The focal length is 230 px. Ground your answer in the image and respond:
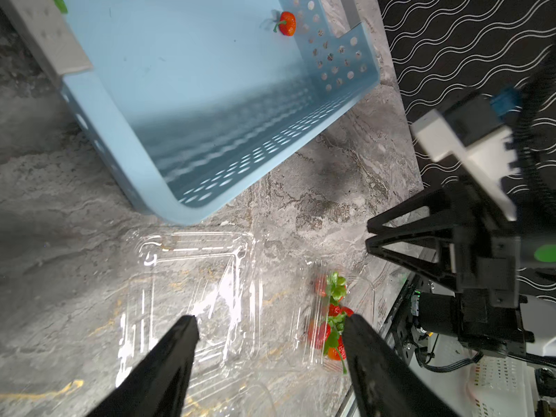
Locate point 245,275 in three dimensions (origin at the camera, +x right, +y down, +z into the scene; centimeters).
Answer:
(-3.0, 5.6, 21.4)

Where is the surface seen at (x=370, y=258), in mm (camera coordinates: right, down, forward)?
(146, 73, 377)

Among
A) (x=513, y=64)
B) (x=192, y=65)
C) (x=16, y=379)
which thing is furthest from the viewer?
(x=513, y=64)

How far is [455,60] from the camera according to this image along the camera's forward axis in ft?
1.778

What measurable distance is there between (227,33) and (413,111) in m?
0.584

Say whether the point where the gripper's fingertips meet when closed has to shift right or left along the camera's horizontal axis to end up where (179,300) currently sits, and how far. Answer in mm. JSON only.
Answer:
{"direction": "left", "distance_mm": 70}

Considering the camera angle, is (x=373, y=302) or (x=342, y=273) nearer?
(x=342, y=273)

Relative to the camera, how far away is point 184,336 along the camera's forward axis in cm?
8.4

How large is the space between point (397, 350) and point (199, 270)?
384 millimetres

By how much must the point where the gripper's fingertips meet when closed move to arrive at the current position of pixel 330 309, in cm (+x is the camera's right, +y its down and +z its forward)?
(6.6, 6.8, 19.5)

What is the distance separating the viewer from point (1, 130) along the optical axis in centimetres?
11.8

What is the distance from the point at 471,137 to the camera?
17.7cm

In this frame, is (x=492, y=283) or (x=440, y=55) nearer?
(x=492, y=283)

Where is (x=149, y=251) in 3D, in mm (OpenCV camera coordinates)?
(-90, 27, 162)

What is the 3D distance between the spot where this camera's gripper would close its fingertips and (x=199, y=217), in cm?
5.4

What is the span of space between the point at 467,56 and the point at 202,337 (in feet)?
2.399

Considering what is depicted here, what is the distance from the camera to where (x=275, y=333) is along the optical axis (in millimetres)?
231

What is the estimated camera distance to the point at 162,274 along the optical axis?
0.166 meters

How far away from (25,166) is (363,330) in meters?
0.184

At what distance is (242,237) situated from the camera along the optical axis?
21.6 centimetres

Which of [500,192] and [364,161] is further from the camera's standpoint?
[364,161]

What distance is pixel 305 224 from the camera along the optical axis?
0.914 feet

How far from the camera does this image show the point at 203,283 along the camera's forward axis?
18.6 centimetres

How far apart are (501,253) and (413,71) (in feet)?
1.915

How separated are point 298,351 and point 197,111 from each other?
24.2 cm

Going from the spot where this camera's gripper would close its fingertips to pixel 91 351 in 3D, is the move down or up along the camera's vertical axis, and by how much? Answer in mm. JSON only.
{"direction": "down", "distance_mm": 32}

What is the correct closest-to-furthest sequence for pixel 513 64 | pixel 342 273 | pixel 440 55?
pixel 342 273
pixel 513 64
pixel 440 55
